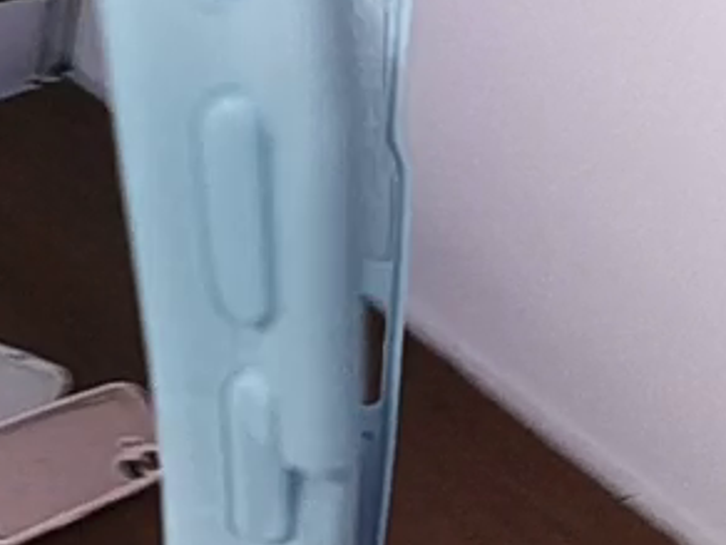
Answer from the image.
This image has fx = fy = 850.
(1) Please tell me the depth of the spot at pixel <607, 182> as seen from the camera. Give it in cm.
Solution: 60 centimetres
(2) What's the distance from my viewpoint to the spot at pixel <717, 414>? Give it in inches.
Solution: 25 inches
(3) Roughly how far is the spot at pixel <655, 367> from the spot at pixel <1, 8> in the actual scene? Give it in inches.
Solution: 28 inches
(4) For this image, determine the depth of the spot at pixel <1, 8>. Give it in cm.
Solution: 79 centimetres
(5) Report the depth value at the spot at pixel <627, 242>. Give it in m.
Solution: 0.61 metres
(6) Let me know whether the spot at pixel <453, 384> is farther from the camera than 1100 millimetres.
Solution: no
